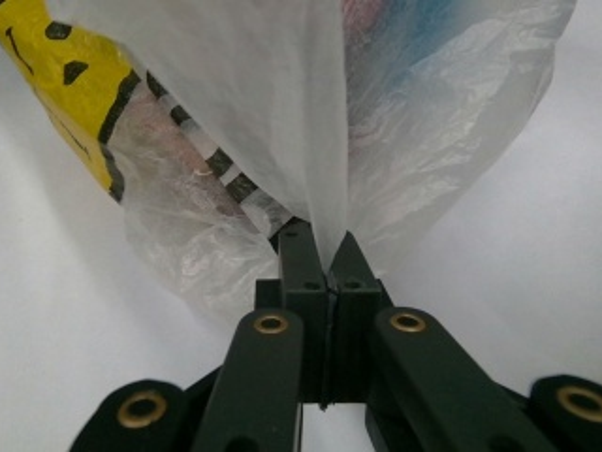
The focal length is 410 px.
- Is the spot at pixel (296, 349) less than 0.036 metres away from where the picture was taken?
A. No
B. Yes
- A
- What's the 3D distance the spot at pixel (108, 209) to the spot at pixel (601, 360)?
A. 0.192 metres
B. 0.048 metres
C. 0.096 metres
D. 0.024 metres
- A
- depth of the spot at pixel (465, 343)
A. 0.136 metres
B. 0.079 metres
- A
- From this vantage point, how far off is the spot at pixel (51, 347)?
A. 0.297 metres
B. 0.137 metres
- B
